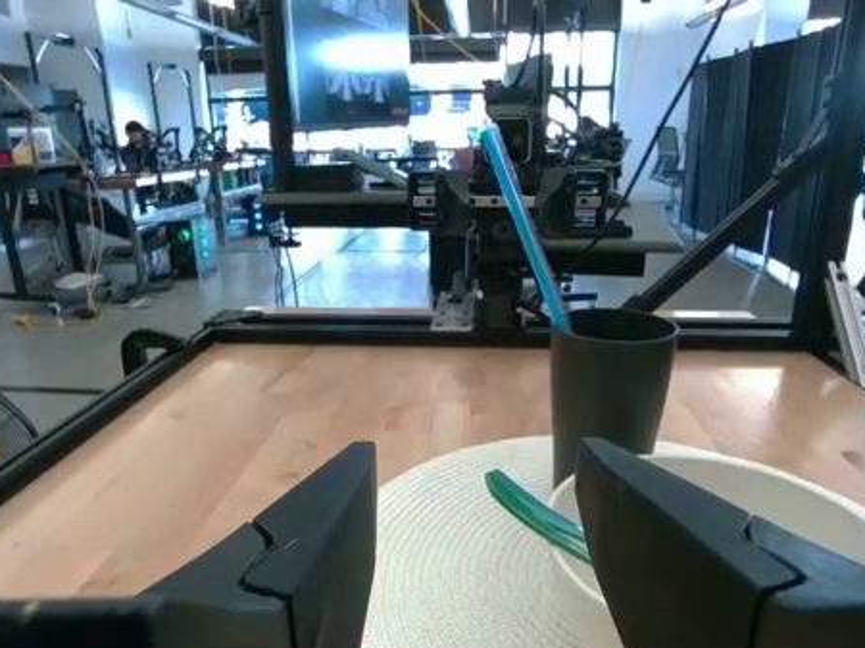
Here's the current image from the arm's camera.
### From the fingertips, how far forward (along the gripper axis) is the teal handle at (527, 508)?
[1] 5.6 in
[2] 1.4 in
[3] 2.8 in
[1]

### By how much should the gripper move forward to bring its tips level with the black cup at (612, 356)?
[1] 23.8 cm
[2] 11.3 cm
[1]

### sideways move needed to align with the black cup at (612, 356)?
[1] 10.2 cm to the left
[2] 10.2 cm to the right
[2]

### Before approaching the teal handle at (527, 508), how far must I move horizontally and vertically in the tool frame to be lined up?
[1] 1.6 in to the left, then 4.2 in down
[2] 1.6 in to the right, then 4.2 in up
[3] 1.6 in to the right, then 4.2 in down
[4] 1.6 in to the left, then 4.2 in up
[3]

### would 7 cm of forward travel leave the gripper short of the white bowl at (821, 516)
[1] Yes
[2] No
[1]

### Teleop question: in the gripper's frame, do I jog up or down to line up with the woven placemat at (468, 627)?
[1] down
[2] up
[1]

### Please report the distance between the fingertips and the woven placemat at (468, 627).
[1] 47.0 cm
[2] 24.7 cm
[2]

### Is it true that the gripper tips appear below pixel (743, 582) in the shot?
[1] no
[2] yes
[1]

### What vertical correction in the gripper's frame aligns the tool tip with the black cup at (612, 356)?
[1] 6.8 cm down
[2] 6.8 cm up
[1]

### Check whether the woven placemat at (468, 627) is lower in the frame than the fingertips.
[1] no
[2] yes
[2]

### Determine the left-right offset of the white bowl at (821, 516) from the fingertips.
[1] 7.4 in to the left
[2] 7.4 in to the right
[2]

